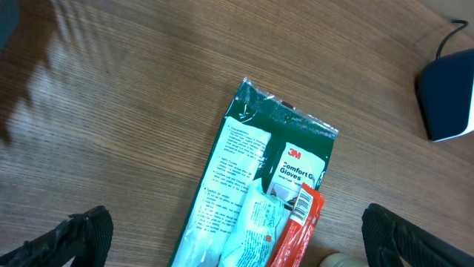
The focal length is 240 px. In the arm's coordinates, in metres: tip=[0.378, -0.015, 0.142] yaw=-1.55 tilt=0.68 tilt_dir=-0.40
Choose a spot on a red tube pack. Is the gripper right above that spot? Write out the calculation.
Red tube pack: pixel (293, 241)
Going straight down, the gripper lands at: (187, 190)
Gap right in the image: about 0.090 m
Gap up in the image: about -0.043 m
Image right, in the arm's axes = (cos(yaw), sin(yaw)) = (cos(-1.55), sin(-1.55)) = (0.021, -1.000)
Image up, in the arm's axes = (-sin(yaw), cos(yaw)) = (1.000, 0.021)
Move = gap right * image right + gap up * image up = 0.090 * (0.021, -1.000) + (-0.043) * (1.000, 0.021) = (-0.041, -0.091) m
Goal = tip + move = (0.378, -0.015) + (-0.041, -0.091) = (0.337, -0.106) m
Length of the move = sqrt((-0.041)^2 + (-0.091)^2) = 0.100 m
Lined up (within 0.02 m)? 0.100 >= 0.02, so no
